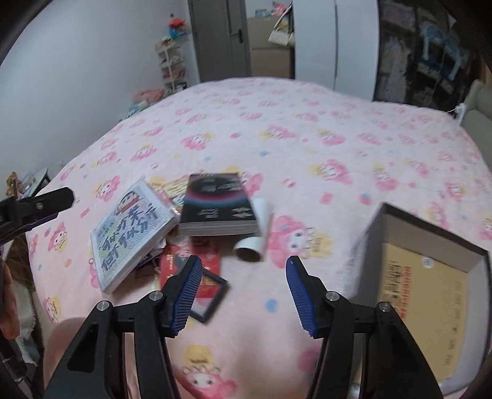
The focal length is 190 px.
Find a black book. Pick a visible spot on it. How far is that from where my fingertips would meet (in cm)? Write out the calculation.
Where the fingertips would meet: pixel (245, 261), depth ≈ 12.9 cm
Black book: pixel (216, 205), depth ≈ 27.2 cm
Ahead = object depth - fingertip depth = 27.2 - 12.9 = 14.3 cm
Right of the fingertips ≈ -4.1 cm
Down from the fingertips ≈ -4.2 cm
Straight-line distance = sqrt(ahead^2 + right^2 + down^2) = sqrt(14.3^2 + (-4.1)^2 + (-4.2)^2) = 15.5 cm
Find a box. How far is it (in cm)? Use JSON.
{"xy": [392, 252], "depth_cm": 21.8}
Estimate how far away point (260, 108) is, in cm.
64.2
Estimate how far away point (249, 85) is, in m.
0.930
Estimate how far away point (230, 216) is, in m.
0.250
